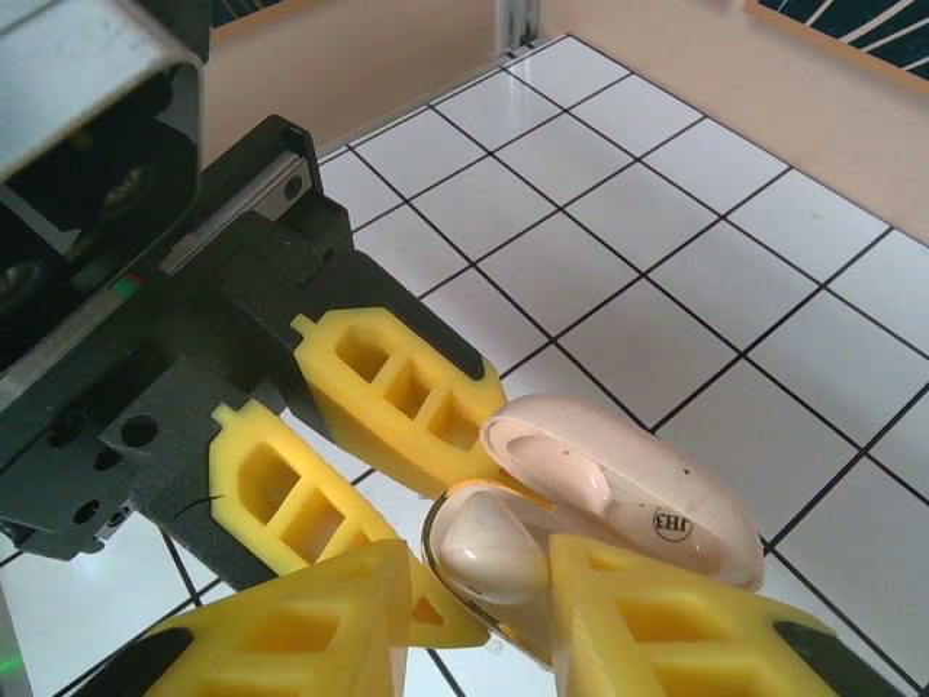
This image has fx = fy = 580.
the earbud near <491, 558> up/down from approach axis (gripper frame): up 2 millimeters
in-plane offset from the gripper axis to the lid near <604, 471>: right 21 millimeters, up 12 millimeters
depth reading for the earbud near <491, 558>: 92 millimeters
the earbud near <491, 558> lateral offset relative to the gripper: right 2 millimeters
